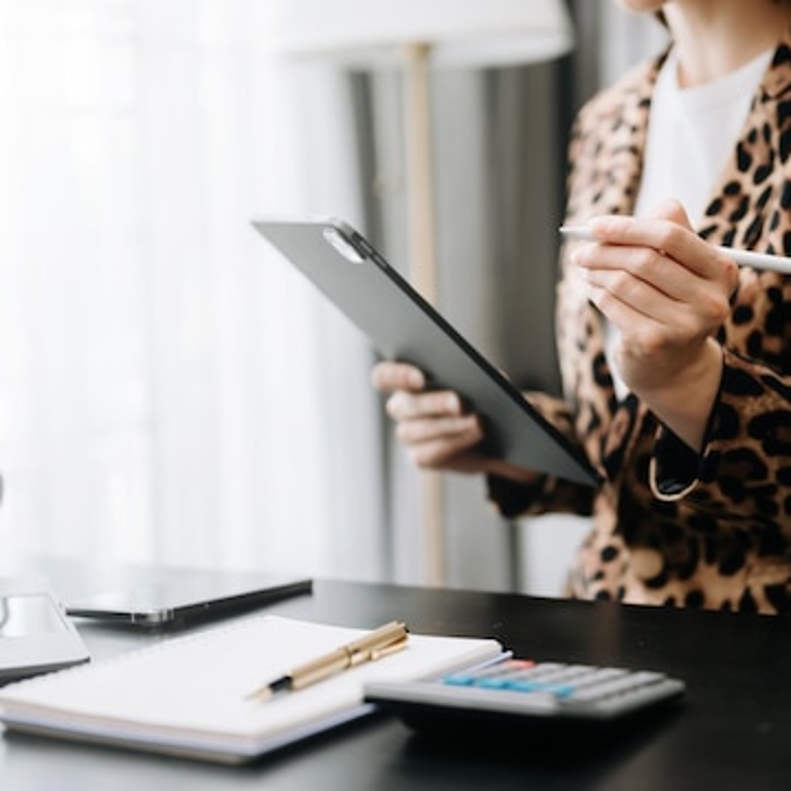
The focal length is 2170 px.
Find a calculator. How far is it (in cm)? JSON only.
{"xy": [528, 695], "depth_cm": 91.7}
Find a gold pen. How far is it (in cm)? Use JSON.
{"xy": [339, 660], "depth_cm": 99.5}
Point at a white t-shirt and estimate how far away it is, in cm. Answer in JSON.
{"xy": [691, 143], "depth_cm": 153.2}
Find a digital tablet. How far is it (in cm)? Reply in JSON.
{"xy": [420, 341], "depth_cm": 132.8}
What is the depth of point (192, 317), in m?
2.036
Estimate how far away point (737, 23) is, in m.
1.499
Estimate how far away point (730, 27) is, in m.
1.502
